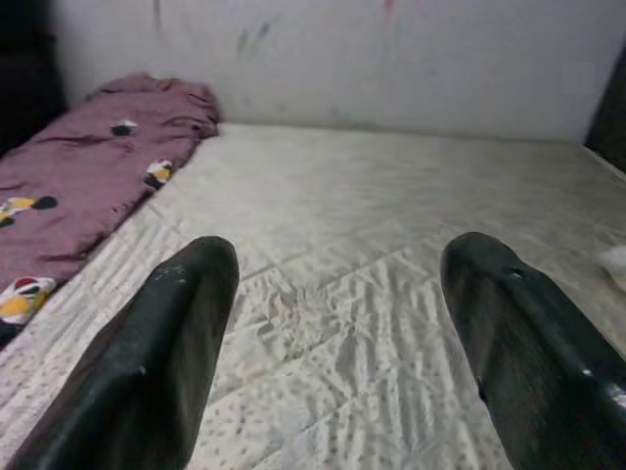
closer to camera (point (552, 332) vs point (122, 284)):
point (552, 332)
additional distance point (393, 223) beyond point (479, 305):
780 millimeters
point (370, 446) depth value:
453 millimeters
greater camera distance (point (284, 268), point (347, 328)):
point (284, 268)
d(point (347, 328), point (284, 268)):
176 millimeters
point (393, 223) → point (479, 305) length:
792 millimeters
